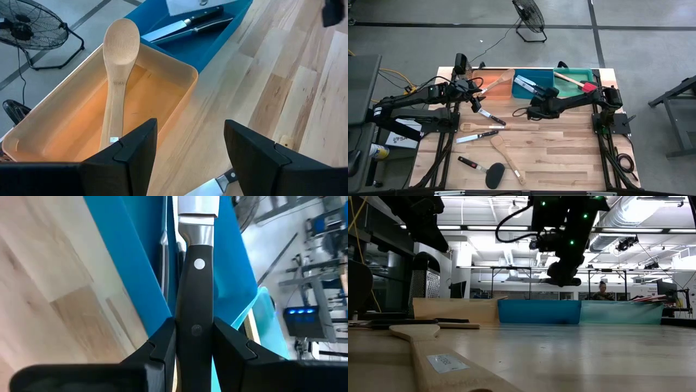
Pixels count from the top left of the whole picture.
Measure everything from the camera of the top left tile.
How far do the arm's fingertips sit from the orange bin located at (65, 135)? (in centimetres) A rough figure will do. around 29 centimetres
